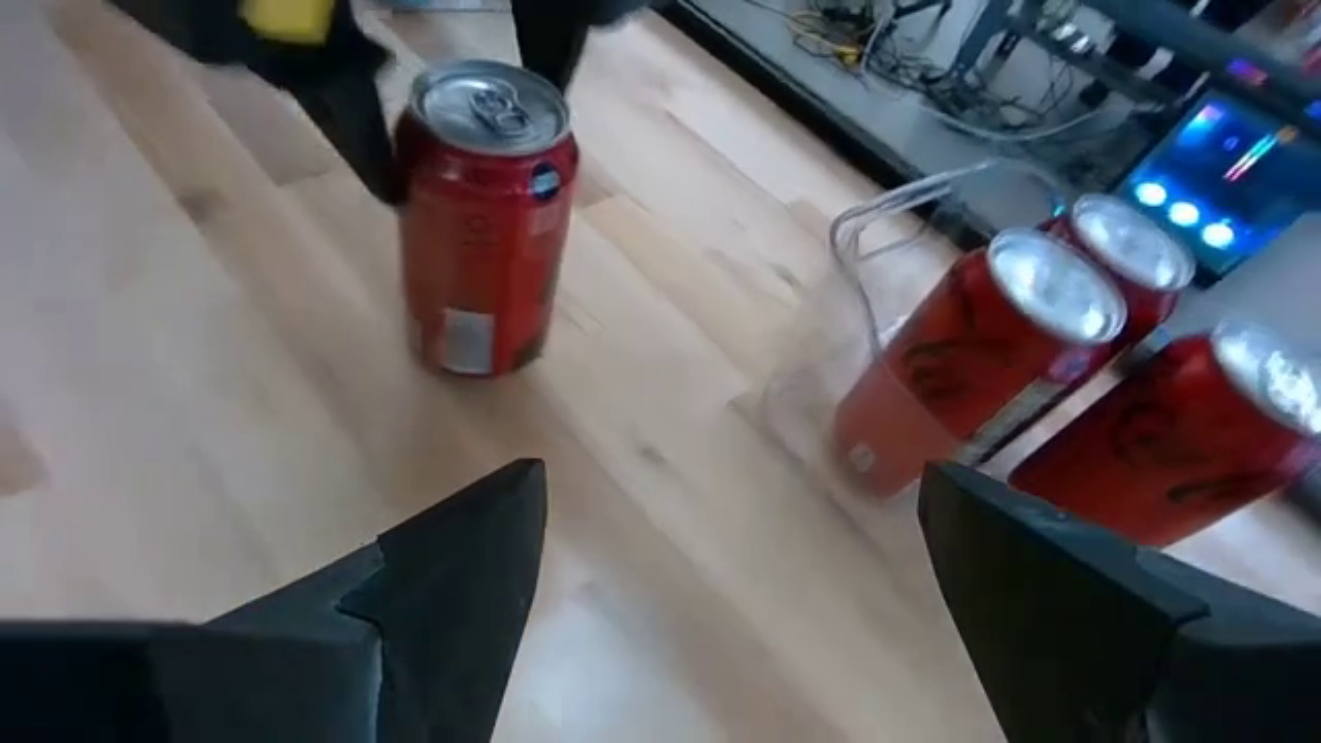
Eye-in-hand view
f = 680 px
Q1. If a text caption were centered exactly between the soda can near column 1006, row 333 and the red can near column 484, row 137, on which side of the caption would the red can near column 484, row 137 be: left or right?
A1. left

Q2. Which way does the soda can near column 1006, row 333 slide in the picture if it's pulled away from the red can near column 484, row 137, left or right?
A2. right

